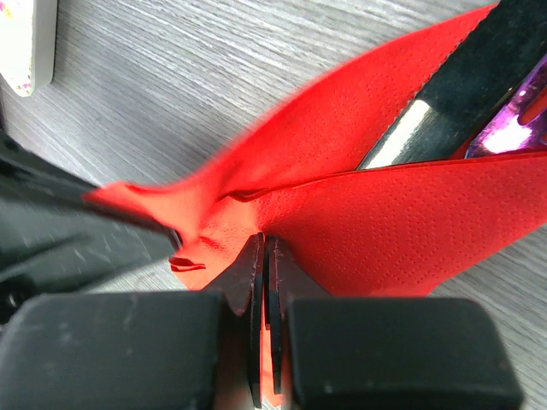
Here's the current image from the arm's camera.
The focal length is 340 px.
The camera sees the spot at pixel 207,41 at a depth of 14 centimeters.
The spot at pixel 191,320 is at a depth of 3 centimeters.
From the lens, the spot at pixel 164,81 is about 16 centimeters away.
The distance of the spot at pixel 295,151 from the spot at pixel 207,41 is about 6 centimeters.
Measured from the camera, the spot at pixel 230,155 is 14 centimeters away.
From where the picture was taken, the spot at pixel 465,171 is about 9 centimeters away.
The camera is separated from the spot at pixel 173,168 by 18 centimeters.
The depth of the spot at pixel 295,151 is 12 centimeters.
